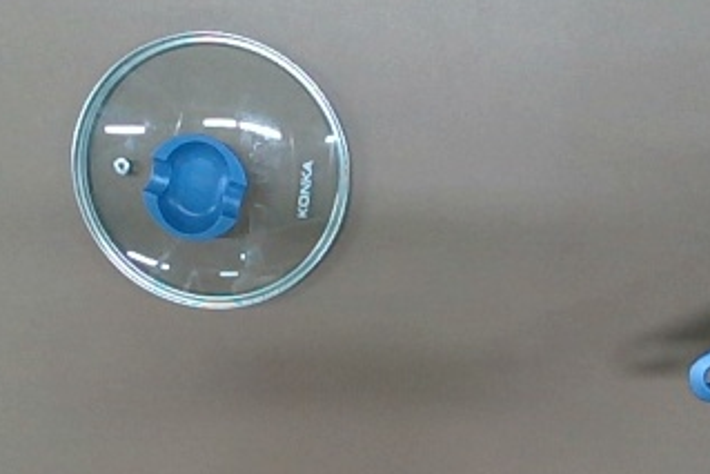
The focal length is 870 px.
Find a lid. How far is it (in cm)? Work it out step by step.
Position in the image: (210, 161)
Edges: (72, 170), (348, 170)
Size in the image = 348 - 72 = 276 px
Physical size ≈ 17.0 cm
Depth = focal length · physical size / size in the image = 870 · 17.0 / 276 = 53.6 cm
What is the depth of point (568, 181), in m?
0.540
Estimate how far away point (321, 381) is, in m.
0.574
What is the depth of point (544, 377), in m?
0.573
